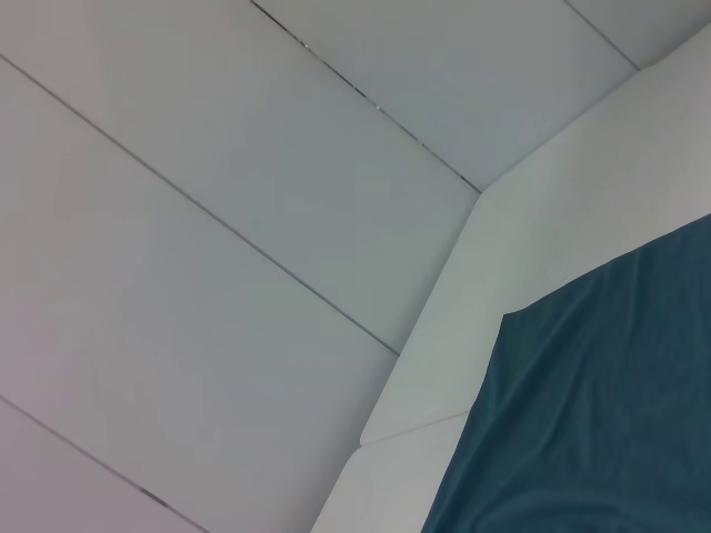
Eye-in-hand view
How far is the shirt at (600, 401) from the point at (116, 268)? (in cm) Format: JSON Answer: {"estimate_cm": 77.9}
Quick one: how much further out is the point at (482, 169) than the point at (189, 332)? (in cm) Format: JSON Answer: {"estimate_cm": 27.2}
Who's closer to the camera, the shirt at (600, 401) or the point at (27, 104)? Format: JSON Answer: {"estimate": "shirt at (600, 401)"}
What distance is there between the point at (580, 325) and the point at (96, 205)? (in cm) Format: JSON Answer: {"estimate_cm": 77.6}
